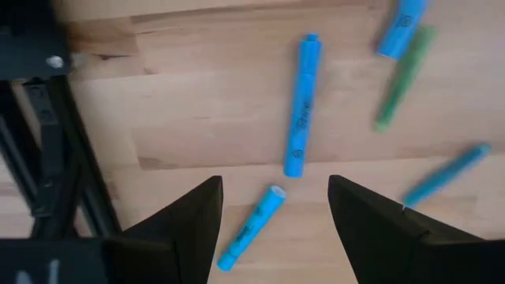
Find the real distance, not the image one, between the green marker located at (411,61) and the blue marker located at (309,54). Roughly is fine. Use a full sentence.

Measured point to point, the green marker located at (411,61) and the blue marker located at (309,54) are 8 cm apart.

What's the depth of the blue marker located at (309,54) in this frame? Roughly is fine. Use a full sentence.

The blue marker located at (309,54) lies at roughly 20 cm from the camera.

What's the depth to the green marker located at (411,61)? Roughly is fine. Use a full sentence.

In camera coordinates, the green marker located at (411,61) has a depth of 20 cm.

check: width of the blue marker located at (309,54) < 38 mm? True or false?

True.

